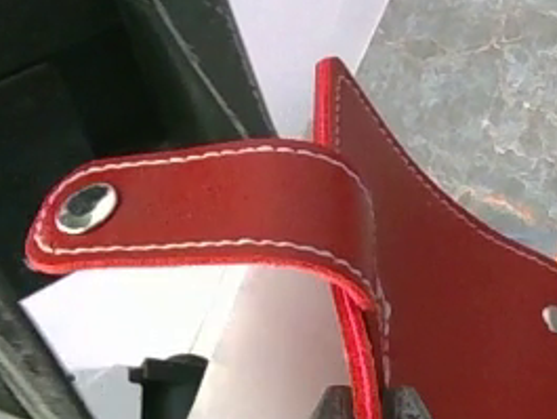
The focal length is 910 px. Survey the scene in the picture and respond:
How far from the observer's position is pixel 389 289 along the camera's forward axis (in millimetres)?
163

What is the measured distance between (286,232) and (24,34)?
0.354 ft

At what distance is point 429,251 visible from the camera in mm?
172

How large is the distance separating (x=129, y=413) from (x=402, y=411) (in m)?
0.45

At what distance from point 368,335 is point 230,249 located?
0.077ft

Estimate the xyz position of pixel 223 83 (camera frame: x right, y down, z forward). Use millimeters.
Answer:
(-10, -25, 189)

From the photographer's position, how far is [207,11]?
19.4 centimetres

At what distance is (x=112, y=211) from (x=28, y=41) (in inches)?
3.58

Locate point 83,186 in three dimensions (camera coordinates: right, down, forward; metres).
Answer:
(-0.027, -0.003, 0.134)

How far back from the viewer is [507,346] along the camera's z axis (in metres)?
0.18

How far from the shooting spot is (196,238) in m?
0.12

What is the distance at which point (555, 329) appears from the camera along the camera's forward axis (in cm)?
18.9

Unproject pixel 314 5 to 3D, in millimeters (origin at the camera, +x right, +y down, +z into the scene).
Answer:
(32, -165, 766)

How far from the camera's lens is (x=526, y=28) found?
534 millimetres

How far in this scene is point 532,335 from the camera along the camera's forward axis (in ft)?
0.60

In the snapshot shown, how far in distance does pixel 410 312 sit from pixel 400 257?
0.034 feet

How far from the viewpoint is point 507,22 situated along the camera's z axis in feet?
1.82
